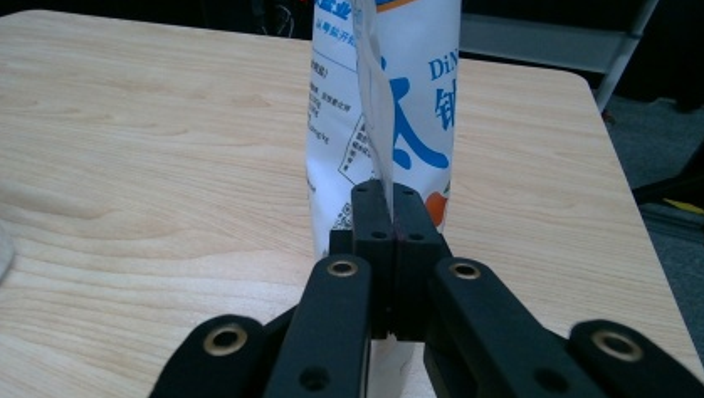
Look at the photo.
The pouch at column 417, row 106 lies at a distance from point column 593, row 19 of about 151.2 cm.
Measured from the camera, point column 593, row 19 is 124.7 cm away.
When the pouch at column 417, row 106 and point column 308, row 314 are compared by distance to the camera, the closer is point column 308, row 314.
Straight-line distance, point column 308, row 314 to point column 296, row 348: 0.7 cm.
